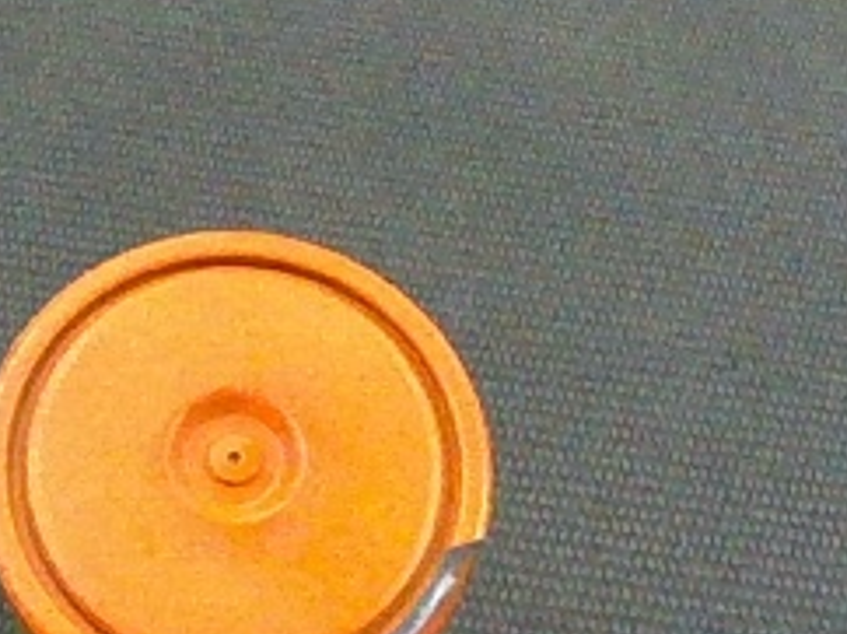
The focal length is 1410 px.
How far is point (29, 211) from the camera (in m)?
0.233
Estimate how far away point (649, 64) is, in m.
0.259
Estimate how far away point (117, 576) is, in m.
0.117
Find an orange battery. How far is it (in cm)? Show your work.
Location: (232, 436)
Edges: (18, 612), (488, 440)
Span in the image = sqrt((488 - 18)^2 + (612 - 440)^2) = 500 px
Actual span ≈ 4.3 cm
Depth = focal length * actual span / span in the image = 1410 * 4.3 / 500 = 12.1 cm
